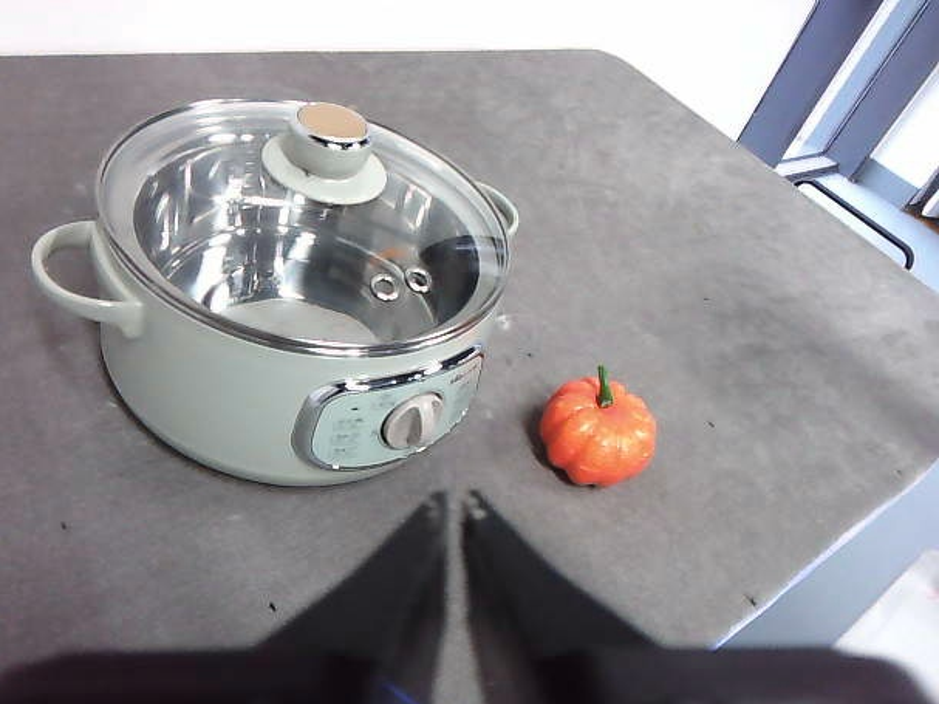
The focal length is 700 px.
Input: Is the pot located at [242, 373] positioned to the left or right of the gripper in this frame?
Output: left
Input: if the hand moves 40 centimetres straight ahead, does it still fall short of the pot
Answer yes or no.
Output: no
